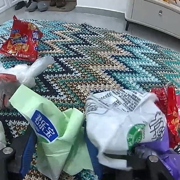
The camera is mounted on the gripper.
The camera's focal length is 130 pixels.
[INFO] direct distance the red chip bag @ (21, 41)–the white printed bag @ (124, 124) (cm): 21
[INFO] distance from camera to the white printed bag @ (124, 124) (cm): 9
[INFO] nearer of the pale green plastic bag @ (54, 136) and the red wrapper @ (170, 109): pale green plastic bag
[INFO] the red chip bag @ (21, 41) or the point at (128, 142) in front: point at (128, 142)
